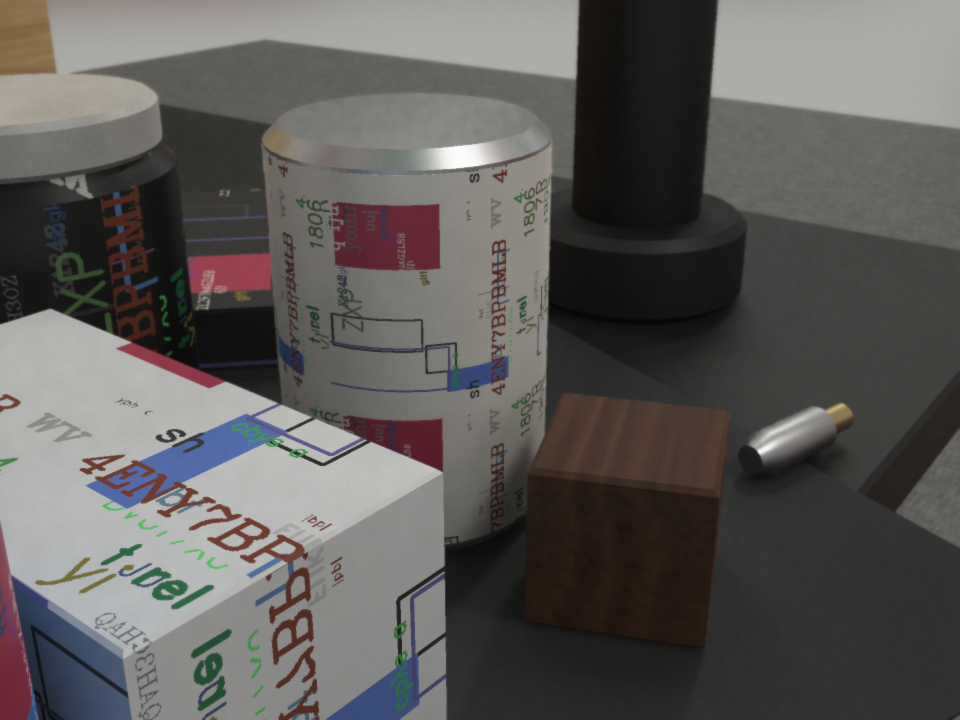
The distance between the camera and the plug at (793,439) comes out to thirty-five centimetres.
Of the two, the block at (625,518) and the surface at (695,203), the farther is the surface at (695,203).
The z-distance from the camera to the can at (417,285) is twenty-eight centimetres.
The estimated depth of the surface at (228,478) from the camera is twenty-one centimetres.
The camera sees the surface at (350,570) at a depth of twenty centimetres.
